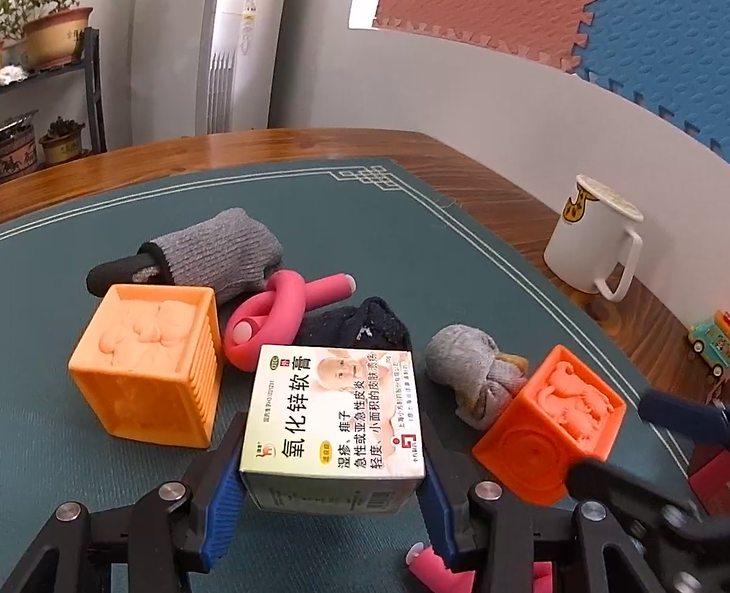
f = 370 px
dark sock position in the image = column 361, row 323
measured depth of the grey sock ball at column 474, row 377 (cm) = 15.8
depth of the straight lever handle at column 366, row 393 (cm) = straight lever handle not found
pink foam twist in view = true
